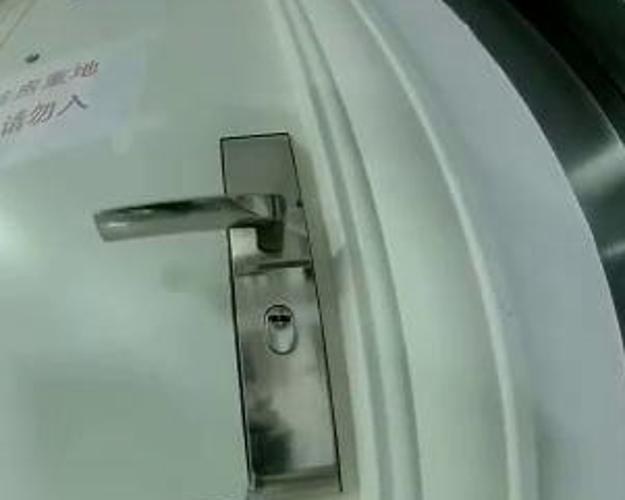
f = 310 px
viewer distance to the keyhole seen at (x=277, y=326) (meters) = 0.229
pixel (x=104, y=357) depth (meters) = 0.209
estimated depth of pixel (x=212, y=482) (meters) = 0.177
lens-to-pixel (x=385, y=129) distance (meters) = 0.300
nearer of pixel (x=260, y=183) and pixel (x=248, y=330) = pixel (x=248, y=330)
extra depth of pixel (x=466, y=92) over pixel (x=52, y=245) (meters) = 0.121
